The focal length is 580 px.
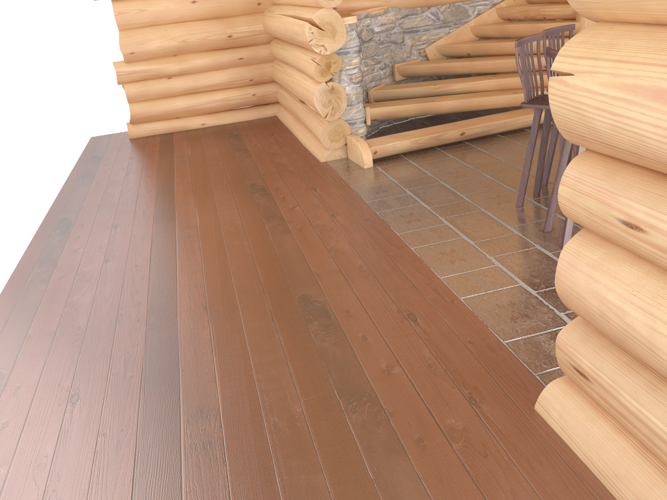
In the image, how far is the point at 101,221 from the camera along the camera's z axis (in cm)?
563

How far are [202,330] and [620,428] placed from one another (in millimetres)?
2352

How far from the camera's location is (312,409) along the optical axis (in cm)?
281

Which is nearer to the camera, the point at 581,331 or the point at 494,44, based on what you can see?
the point at 581,331

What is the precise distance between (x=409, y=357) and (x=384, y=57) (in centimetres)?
543

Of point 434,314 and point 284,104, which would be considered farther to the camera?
point 284,104

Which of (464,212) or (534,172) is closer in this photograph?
(464,212)

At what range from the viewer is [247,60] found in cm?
892

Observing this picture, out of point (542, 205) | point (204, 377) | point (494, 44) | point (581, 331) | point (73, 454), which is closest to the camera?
point (581, 331)

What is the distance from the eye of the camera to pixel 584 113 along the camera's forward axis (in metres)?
1.99

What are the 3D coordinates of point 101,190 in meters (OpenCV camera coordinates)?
(-2.65, -0.68, 6.60)

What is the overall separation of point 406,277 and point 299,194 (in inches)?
82.2

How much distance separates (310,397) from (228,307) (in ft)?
3.75

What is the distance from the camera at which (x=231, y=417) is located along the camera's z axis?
2822 mm

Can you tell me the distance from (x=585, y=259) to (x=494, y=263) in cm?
175

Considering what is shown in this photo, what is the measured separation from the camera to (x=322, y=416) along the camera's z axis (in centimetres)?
276

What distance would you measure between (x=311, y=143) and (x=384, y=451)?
510 centimetres

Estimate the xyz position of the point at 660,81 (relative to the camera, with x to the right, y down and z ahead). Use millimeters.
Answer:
(941, -486, 1661)

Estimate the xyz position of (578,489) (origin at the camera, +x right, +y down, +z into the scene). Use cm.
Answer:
(94, 92, 223)

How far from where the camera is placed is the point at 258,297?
12.8ft

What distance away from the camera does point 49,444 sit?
9.16ft

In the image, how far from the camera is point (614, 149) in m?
1.96

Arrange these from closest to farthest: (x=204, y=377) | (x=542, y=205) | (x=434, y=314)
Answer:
(x=204, y=377) → (x=434, y=314) → (x=542, y=205)
